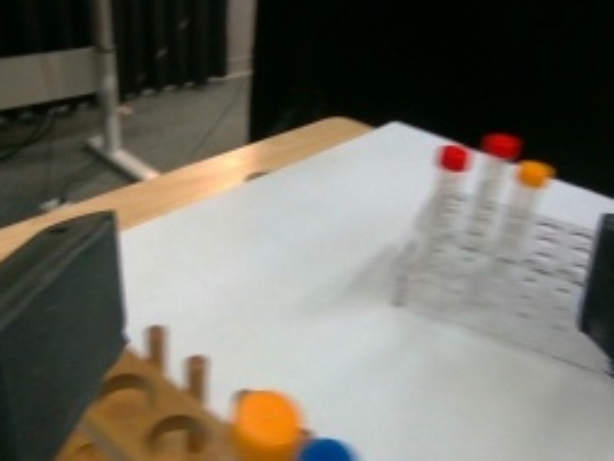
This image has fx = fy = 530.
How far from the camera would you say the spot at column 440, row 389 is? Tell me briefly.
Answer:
The camera is 0.338 m from the spot at column 440, row 389.
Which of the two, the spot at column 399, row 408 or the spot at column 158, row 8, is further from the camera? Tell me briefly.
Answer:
The spot at column 158, row 8 is the more distant one.
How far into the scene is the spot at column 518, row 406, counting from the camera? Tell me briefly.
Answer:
Around 0.332 m.
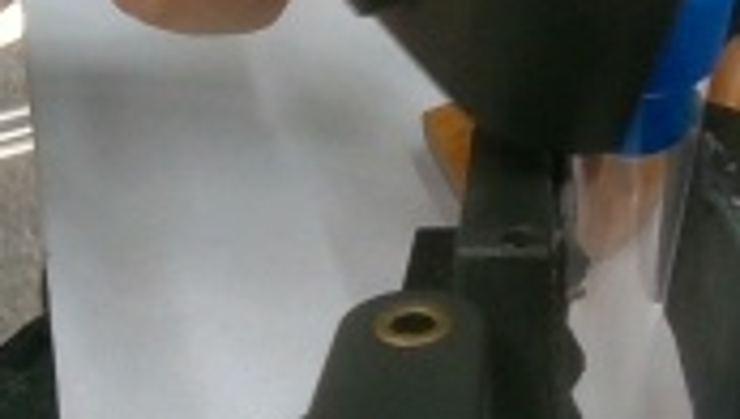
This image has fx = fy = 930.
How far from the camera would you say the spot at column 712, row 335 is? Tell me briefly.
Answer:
The camera is 0.082 m from the spot at column 712, row 335.
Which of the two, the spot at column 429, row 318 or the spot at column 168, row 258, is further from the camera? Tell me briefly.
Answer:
The spot at column 168, row 258 is the more distant one.
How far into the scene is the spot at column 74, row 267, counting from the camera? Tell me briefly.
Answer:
Around 0.303 m.
